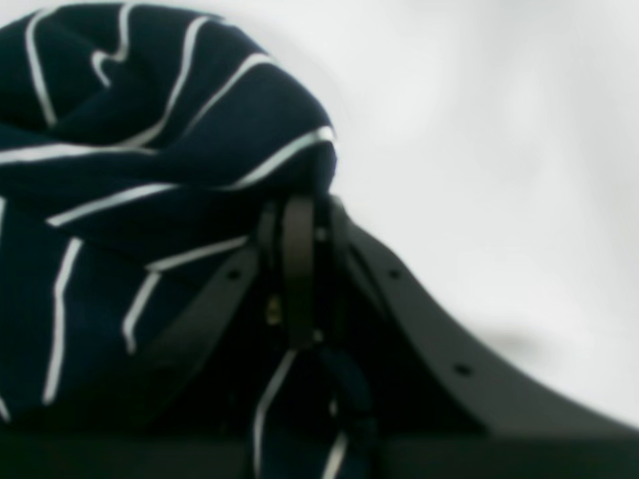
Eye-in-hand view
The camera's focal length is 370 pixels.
1. What distance separates the surface at column 420, row 231 from the camera? A rough figure will do.
I'd estimate 6 in.
2. From this vantage point, how far off is the surface at column 542, row 145? A rough figure will do.
The surface at column 542, row 145 sits about 5 in away.
3. Determine the additional camera distance of the surface at column 428, row 42 over the surface at column 115, row 394. A rough figure will do.
3 in.
4. 2 in — is the surface at column 459, row 109 closer than that to the camera? (Y/N)
N
